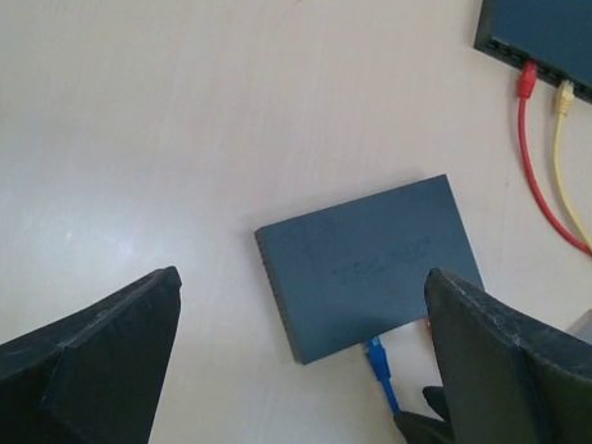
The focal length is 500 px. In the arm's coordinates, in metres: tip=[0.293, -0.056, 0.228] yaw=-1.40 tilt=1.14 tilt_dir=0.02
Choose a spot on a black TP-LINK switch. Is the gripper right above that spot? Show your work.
Black TP-LINK switch: pixel (540, 17)
Where the gripper would land: (217, 311)
Offset right in the picture ~ 0.275 m
Offset up in the picture ~ 0.267 m
Picture right, in the arm's axes = (cos(yaw), sin(yaw)) = (cos(-1.40), sin(-1.40)) = (0.170, -0.985)
Picture up, in the arm's axes = (-sin(yaw), cos(yaw)) = (0.985, 0.170)
Move = offset right * picture right + offset up * picture up = 0.275 * (0.170, -0.985) + 0.267 * (0.985, 0.170) = (0.310, -0.225) m
Target = tip + move = (0.293, -0.056) + (0.310, -0.225) = (0.603, -0.281) m
Length of the move = sqrt(0.310**2 + (-0.225)**2) = 0.383 m
Lined up (within 0.02 m)? 0.383 >= 0.02, so no
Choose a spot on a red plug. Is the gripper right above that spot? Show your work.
Red plug: pixel (528, 77)
Where the gripper would land: (217, 311)
Offset right in the picture ~ 0.265 m
Offset up in the picture ~ 0.210 m
Picture right, in the arm's axes = (cos(yaw), sin(yaw)) = (cos(-1.40), sin(-1.40)) = (0.170, -0.985)
Picture up, in the arm's axes = (-sin(yaw), cos(yaw)) = (0.985, 0.170)
Move = offset right * picture right + offset up * picture up = 0.265 * (0.170, -0.985) + 0.210 * (0.985, 0.170) = (0.252, -0.225) m
Target = tip + move = (0.293, -0.056) + (0.252, -0.225) = (0.545, -0.281) m
Length of the move = sqrt(0.252**2 + (-0.225)**2) = 0.338 m
Lined up (within 0.02 m)? 0.338 >= 0.02, so no
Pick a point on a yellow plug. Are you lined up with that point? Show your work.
Yellow plug: pixel (565, 94)
Where the gripper would land: (217, 311)
Offset right in the picture ~ 0.305 m
Offset up in the picture ~ 0.200 m
Picture right, in the arm's axes = (cos(yaw), sin(yaw)) = (cos(-1.40), sin(-1.40)) = (0.170, -0.985)
Picture up, in the arm's axes = (-sin(yaw), cos(yaw)) = (0.985, 0.170)
Move = offset right * picture right + offset up * picture up = 0.305 * (0.170, -0.985) + 0.200 * (0.985, 0.170) = (0.249, -0.266) m
Target = tip + move = (0.293, -0.056) + (0.249, -0.266) = (0.542, -0.322) m
Length of the move = sqrt(0.249**2 + (-0.266)**2) = 0.364 m
Lined up (within 0.02 m)? 0.364 >= 0.02, so no
